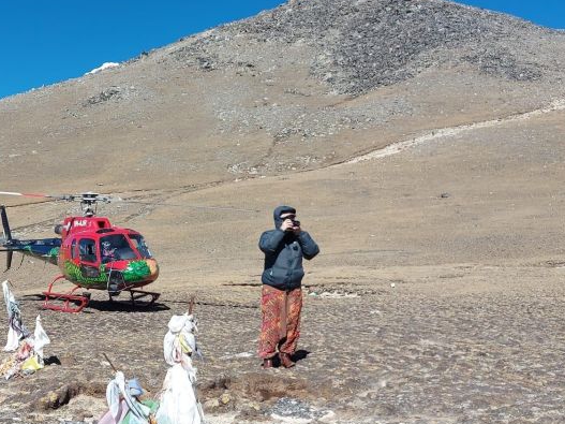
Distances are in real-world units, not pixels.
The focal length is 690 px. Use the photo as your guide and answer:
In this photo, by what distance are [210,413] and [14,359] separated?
9.41 feet

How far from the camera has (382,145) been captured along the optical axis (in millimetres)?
49839

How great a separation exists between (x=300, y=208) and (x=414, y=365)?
2568cm

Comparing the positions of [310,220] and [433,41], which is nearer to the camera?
[310,220]

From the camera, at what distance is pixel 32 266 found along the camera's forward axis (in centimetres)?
2644

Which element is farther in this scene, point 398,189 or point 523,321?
point 398,189

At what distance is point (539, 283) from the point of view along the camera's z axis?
1691cm

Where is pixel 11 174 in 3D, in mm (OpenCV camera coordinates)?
(-20097, -2789, 49021)

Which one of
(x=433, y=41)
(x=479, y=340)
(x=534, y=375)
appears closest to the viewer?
(x=534, y=375)

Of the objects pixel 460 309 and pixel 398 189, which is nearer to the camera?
pixel 460 309

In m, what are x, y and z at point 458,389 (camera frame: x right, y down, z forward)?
(1.88, 1.91, 7.75)

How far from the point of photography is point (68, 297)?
14.7 m

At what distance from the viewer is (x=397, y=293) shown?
16.6 m

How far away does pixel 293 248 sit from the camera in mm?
8664

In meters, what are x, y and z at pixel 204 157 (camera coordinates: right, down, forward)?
(-5.88, -4.11, 51.23)

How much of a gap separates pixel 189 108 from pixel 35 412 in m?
58.9

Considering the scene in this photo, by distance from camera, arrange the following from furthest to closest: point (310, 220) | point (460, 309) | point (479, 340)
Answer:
point (310, 220), point (460, 309), point (479, 340)

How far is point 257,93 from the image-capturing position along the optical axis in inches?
2618

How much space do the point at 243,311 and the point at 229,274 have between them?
308 inches

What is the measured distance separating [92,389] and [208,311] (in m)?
6.44

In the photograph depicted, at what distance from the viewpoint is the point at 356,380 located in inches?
317

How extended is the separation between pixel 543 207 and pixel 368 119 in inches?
1067

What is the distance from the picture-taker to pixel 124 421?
564 cm
